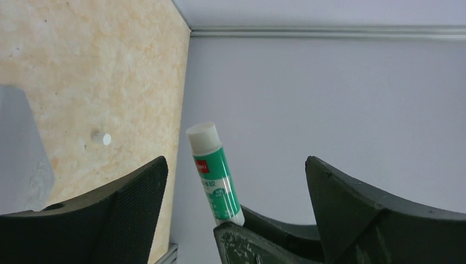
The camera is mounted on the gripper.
The green-labelled glue stick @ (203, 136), relative to the gripper: left side or right side?
left
Is the target, the green label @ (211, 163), left or right of where the fingers are?
left
Estimate the camera's range to the green label.
0.141 m
